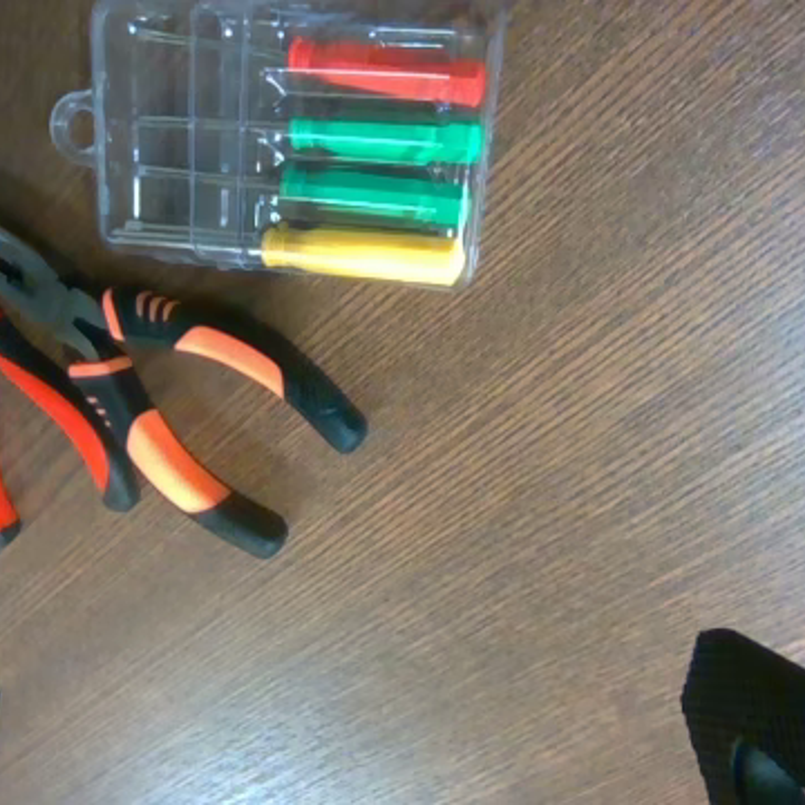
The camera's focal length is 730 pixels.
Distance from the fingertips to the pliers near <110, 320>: 16 centimetres.
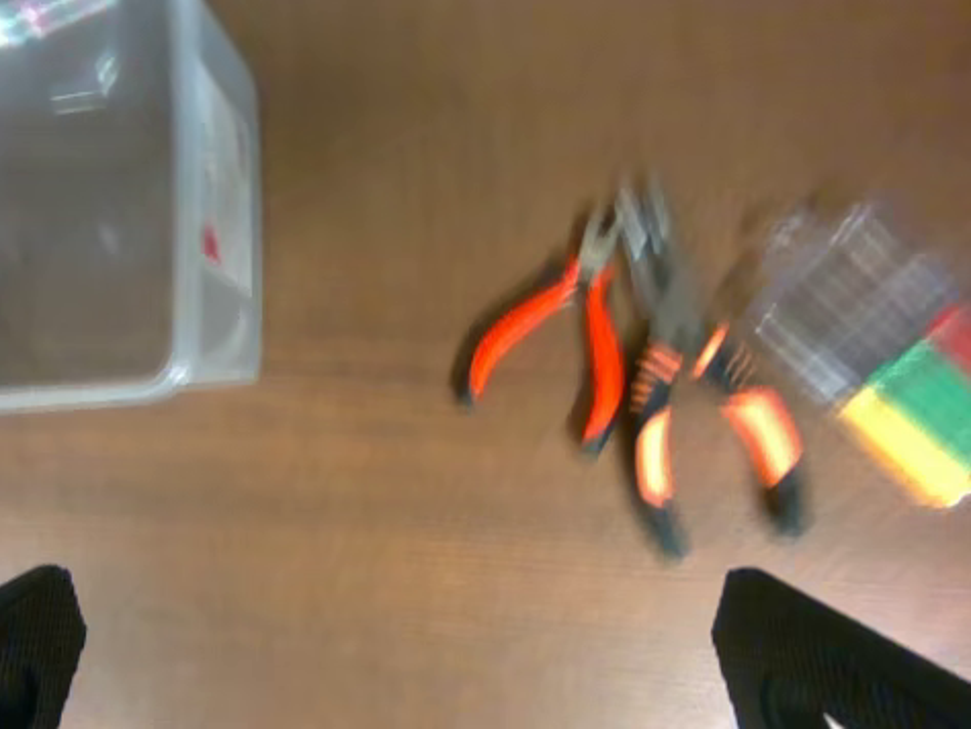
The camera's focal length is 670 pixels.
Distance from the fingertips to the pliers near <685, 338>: 26 centimetres.
